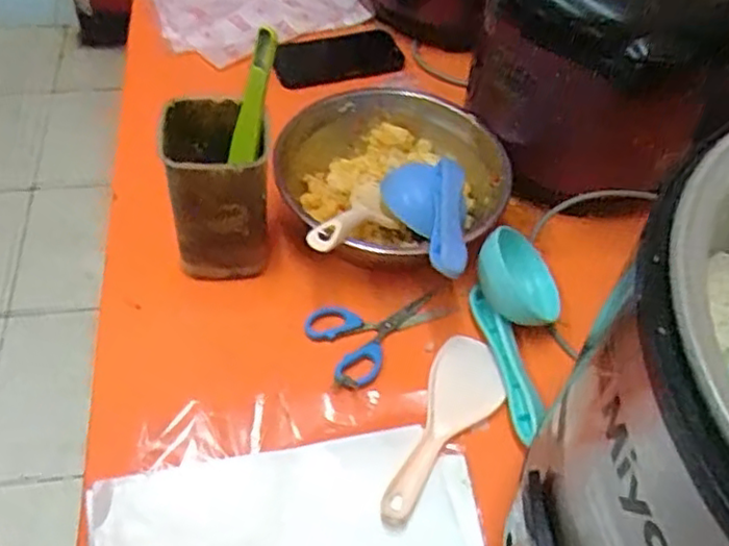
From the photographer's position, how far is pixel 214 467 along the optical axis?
1.846 feet

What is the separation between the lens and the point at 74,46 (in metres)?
2.127

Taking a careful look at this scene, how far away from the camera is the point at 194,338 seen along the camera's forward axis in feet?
2.102

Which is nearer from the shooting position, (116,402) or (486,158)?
(116,402)

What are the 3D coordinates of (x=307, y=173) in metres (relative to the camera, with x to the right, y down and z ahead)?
(-0.059, -0.104, 0.740)

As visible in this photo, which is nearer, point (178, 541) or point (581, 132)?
point (178, 541)

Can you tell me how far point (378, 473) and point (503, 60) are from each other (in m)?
0.431

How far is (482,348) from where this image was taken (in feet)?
2.112

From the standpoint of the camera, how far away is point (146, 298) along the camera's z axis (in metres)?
0.658

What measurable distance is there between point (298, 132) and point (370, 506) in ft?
1.266

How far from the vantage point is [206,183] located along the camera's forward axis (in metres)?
0.598

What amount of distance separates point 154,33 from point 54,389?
0.902 meters

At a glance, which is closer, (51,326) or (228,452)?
(228,452)

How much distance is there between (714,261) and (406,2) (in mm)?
648

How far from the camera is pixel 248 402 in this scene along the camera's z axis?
0.604 metres

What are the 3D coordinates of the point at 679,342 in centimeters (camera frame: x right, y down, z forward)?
(12.9, 2.8, 29.0)

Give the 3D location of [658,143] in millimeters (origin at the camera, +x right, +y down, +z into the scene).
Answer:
(273, -120, 656)

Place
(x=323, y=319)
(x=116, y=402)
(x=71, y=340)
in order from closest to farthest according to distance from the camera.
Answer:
1. (x=116, y=402)
2. (x=323, y=319)
3. (x=71, y=340)

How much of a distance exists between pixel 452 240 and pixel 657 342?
0.322m

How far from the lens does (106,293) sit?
26.24 inches

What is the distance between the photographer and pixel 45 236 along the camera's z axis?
65.18 inches

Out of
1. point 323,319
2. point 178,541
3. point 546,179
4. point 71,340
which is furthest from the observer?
point 71,340

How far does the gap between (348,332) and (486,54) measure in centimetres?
33.9
